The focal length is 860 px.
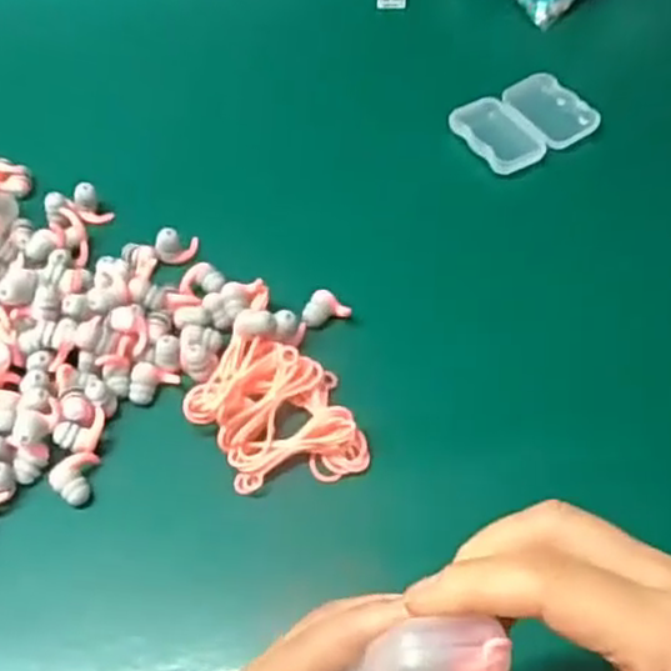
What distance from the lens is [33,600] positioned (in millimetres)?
365

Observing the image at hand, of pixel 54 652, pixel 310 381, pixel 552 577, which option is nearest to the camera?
pixel 552 577

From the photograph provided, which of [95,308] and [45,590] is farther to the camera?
[95,308]

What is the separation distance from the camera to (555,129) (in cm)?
51.3

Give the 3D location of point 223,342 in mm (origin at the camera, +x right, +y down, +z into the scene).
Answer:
(-55, 4, 422)

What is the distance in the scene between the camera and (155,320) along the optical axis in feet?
1.39

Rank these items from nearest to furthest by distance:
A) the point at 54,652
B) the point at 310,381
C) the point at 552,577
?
the point at 552,577 → the point at 54,652 → the point at 310,381

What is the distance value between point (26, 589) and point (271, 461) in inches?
4.62

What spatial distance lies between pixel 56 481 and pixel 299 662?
161 millimetres

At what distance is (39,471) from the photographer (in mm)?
390

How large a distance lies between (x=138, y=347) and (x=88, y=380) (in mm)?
29

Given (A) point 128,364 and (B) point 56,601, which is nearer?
(B) point 56,601

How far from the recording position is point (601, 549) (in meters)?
0.25

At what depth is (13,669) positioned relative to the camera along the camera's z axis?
1.143 ft

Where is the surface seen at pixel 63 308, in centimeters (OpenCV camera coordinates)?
(-13.1, -1.3, 41.3)

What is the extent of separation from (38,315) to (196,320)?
0.249 feet

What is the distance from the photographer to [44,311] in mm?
413

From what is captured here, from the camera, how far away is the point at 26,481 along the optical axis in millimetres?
387

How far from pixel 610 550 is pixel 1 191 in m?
0.37

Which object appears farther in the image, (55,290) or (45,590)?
(55,290)

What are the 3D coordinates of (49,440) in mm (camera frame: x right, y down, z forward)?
(-131, 48, 393)

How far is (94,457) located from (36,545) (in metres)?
0.04

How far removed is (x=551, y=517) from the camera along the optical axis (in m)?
0.26
